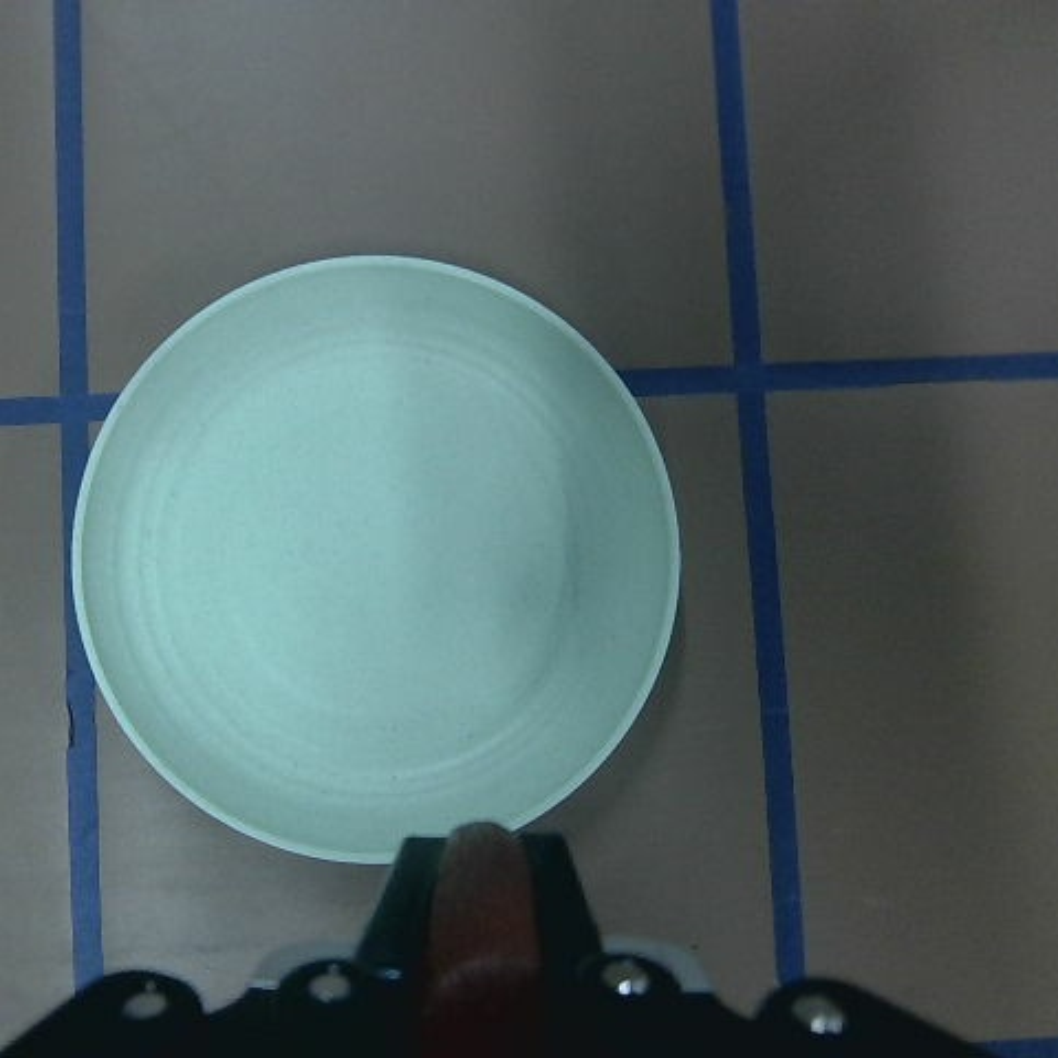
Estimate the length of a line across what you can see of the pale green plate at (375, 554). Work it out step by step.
Physical size: about 19.9 cm
Edges: (80, 634), (666, 478)
Size in pixels = sqrt((666 - 80)^2 + (634 - 478)^2) = 606 px
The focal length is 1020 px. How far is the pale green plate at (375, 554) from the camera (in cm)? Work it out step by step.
Distance = focal length * physical size / size in pixels = 1020 * 19.9 / 606 = 33.5 cm
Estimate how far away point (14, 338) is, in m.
0.37
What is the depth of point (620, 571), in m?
0.35
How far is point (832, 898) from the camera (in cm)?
35.5
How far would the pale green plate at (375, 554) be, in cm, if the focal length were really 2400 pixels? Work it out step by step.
Distance = focal length * physical size / size in pixels = 2400 * 19.9 / 606 = 78.8 cm
